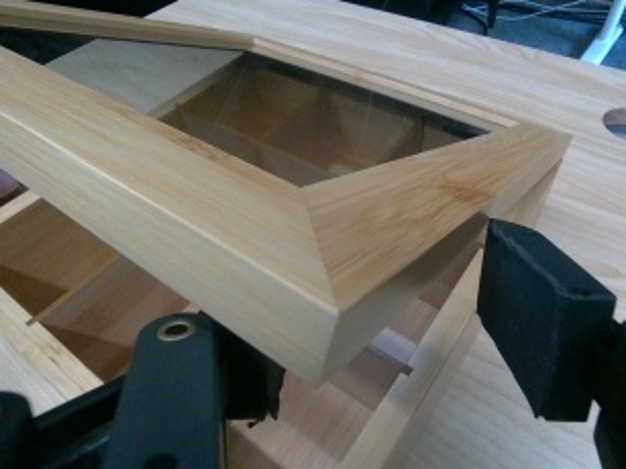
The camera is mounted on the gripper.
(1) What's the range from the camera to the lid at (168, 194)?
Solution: The camera is 77 millimetres from the lid at (168, 194).
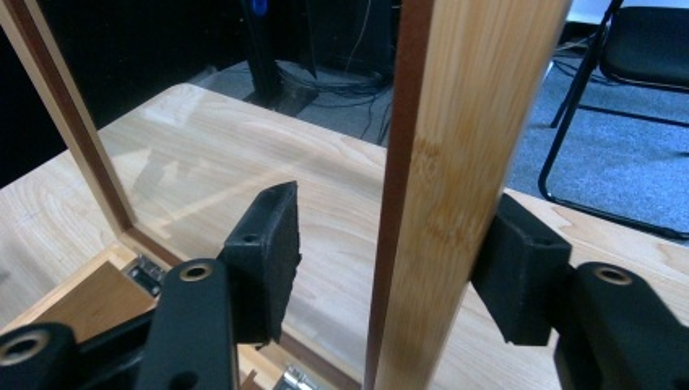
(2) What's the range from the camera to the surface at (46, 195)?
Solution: The camera is 402 millimetres from the surface at (46, 195).
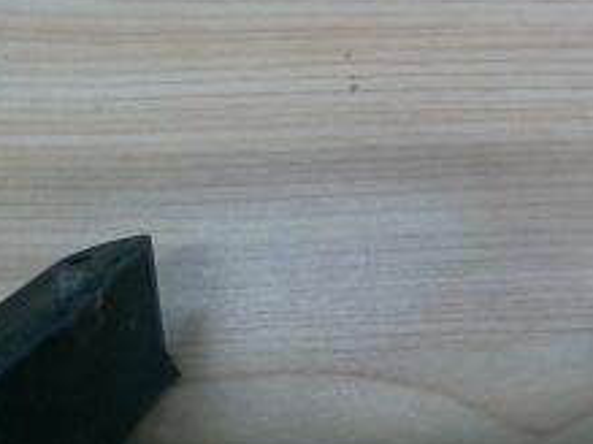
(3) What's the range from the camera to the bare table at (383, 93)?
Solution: The camera is 122 millimetres from the bare table at (383, 93).
